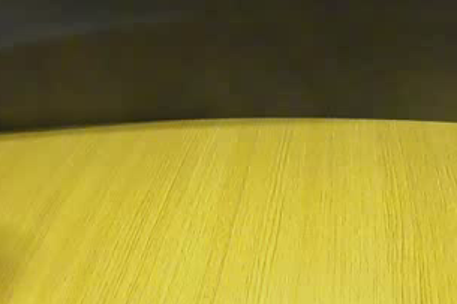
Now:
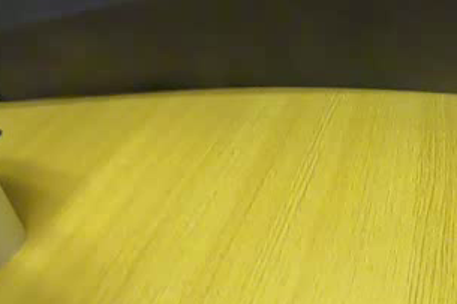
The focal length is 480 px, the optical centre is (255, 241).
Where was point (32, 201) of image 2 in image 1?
out of view
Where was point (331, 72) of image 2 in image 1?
[281, 102]
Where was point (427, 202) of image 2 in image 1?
[400, 248]
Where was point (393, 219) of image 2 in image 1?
[370, 269]
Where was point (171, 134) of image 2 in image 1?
[119, 177]
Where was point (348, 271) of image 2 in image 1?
out of view
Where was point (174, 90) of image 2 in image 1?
[112, 123]
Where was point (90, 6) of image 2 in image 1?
[20, 38]
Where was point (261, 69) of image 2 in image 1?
[206, 101]
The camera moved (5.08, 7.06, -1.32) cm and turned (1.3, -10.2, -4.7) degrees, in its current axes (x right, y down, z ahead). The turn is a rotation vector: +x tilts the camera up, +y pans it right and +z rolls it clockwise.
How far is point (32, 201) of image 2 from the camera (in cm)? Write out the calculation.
In image 1: out of view, so can't triangulate
Estimated depth ≈ 52.2 cm
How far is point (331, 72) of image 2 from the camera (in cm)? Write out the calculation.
In image 1: (281, 102)
Lens distortion: too large to triangulate
Estimated depth ≈ 58.0 cm
